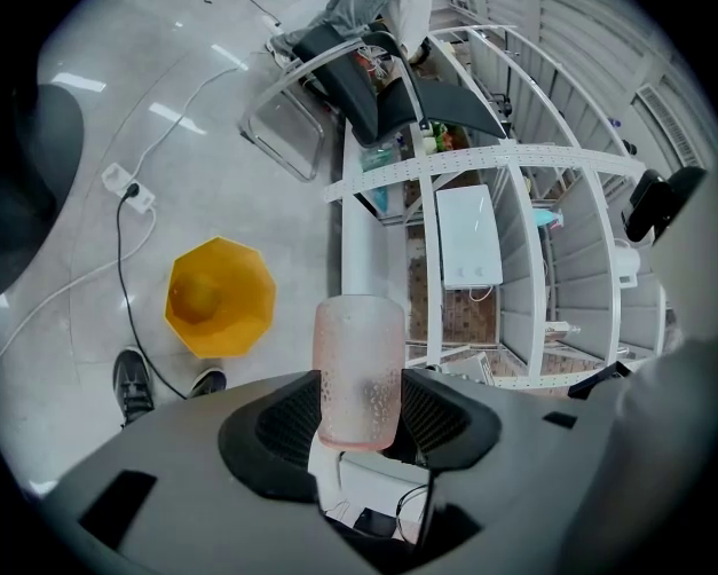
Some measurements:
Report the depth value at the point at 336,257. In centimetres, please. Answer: It's 112.5cm away.
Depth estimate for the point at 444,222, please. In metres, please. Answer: 0.762m from the camera.
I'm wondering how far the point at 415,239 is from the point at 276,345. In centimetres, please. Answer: Best guess: 133.0cm.
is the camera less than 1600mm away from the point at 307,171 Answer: yes
